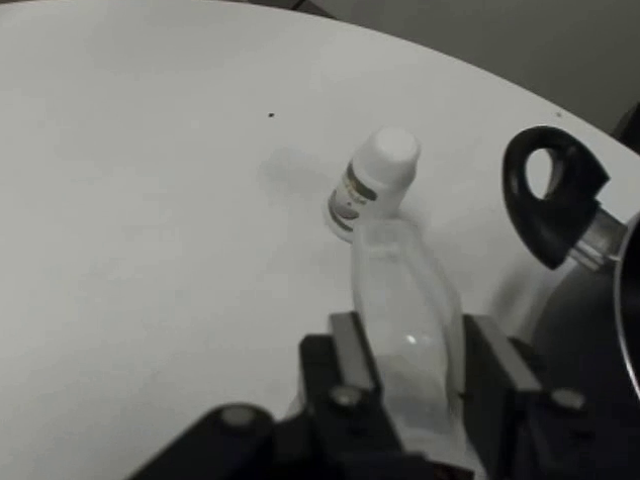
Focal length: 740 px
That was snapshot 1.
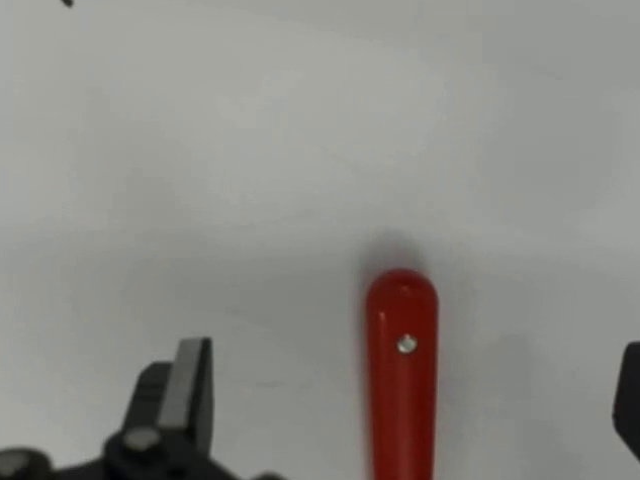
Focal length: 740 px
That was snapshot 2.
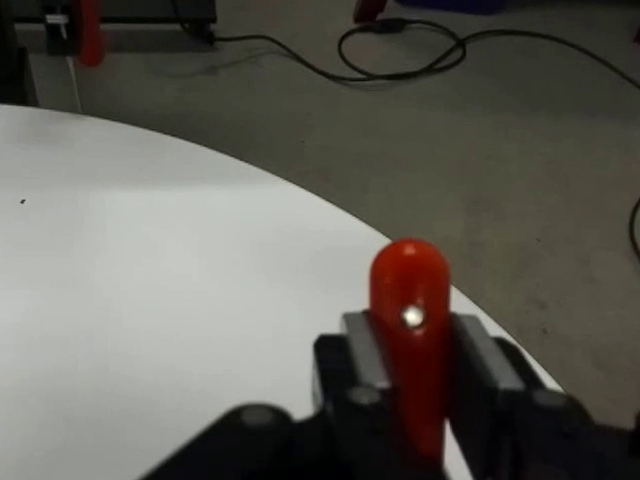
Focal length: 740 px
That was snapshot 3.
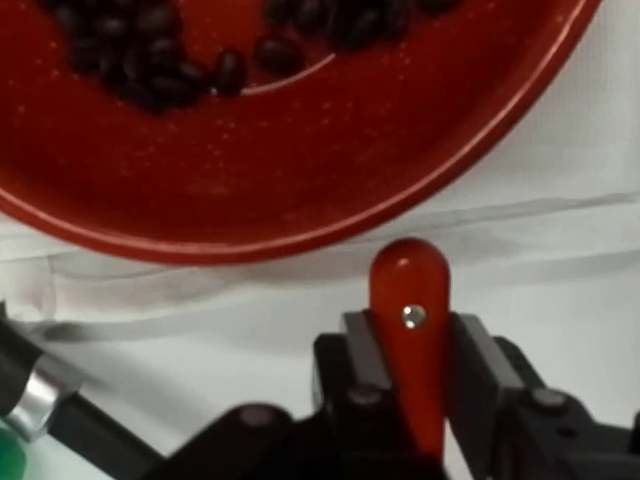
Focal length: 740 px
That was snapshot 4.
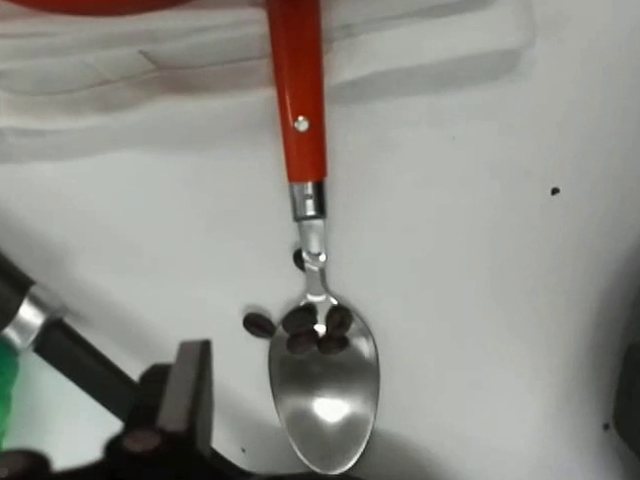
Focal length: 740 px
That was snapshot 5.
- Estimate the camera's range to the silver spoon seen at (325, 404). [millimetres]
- 283 millimetres
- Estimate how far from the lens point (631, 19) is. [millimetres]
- 264 millimetres
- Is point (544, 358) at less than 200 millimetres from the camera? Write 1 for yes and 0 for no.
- 0
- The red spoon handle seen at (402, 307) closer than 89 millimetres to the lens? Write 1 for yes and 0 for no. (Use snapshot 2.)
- 0
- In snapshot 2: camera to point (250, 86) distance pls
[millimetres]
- 168 millimetres
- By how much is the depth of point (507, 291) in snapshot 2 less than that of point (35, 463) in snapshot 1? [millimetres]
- 142 millimetres
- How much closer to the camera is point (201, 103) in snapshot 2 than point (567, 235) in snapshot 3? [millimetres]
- 1381 millimetres
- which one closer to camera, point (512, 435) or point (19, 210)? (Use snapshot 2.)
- Point (19, 210)
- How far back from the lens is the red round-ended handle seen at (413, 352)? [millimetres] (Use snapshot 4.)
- 159 millimetres
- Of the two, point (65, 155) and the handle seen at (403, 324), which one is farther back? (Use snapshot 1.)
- Point (65, 155)
